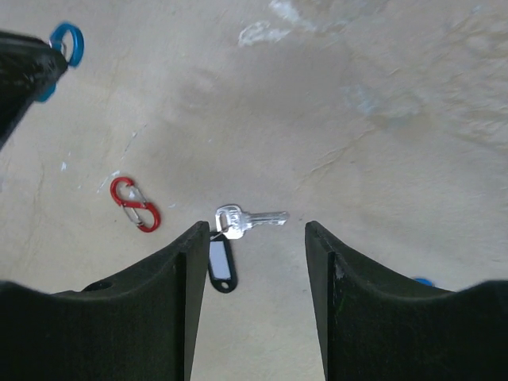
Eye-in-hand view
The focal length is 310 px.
In a top-to-bottom list of what's in the photo, would the blue clip near (57, 36) be placed ahead of the red clip near (132, 204)?
Options: no | yes
Answer: yes
If someone denied that the red clip near (132, 204) is farther from the camera than the blue clip near (57, 36), would they be wrong or right?
Options: wrong | right
Answer: wrong
If the image is read out row by row starting from the top, is the red clip near (132, 204) reached before the blue clip near (57, 36)?
Options: yes | no
Answer: no
